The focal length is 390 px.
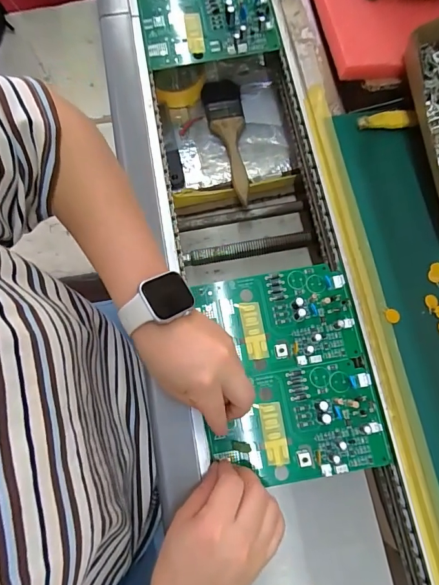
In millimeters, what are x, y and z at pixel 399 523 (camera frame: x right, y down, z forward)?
(162, 207, 345)

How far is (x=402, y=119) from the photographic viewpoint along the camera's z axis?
411 millimetres

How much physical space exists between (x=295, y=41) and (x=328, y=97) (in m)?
0.090

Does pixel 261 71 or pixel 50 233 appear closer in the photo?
pixel 261 71

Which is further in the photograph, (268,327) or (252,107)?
(252,107)

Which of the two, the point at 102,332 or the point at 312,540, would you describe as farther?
the point at 312,540

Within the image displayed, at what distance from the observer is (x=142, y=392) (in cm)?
41.7

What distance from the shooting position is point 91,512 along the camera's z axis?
26.5 centimetres

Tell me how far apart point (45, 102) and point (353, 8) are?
0.337 metres

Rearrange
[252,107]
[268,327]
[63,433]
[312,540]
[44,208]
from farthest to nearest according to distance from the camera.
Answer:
[252,107] → [312,540] → [268,327] → [44,208] → [63,433]

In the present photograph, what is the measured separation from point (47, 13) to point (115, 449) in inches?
32.65

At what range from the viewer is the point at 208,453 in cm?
35.1

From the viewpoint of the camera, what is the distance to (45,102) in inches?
12.17

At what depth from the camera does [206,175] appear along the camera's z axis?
0.508 metres

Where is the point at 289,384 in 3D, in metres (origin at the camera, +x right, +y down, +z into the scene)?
(0.066, 0.087, 0.365)

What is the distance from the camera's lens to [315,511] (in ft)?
1.395

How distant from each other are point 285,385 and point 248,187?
25.7 cm

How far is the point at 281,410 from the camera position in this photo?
359mm

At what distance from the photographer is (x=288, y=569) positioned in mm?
413

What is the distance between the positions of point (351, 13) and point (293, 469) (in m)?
0.466

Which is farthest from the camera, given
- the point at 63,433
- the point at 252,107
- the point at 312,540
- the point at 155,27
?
the point at 252,107

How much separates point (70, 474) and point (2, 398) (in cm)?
6.9

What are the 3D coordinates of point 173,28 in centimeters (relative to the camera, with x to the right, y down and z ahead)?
(-5.6, -32.0, 46.7)
